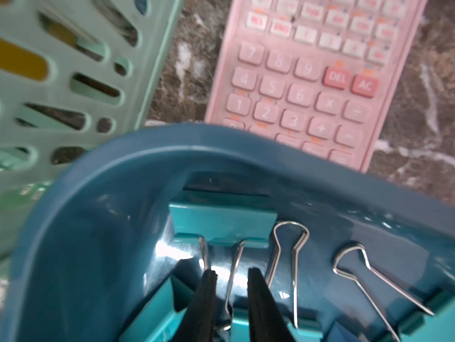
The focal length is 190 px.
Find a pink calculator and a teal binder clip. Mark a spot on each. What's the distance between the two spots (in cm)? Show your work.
Pink calculator: pixel (312, 74), depth ~ 8.4 cm
Teal binder clip: pixel (221, 225), depth ~ 9.7 cm
Gap in the image plane ~ 7.7 cm
Depth gap = 9.7 - 8.4 = 1.3 cm
Distance = sqrt(gap in the image plane**2 + depth gap**2) = sqrt(7.7**2 + 1.3**2) = 7.8 cm
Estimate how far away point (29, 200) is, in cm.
6.1
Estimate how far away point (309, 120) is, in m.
0.09
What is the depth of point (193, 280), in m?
0.11
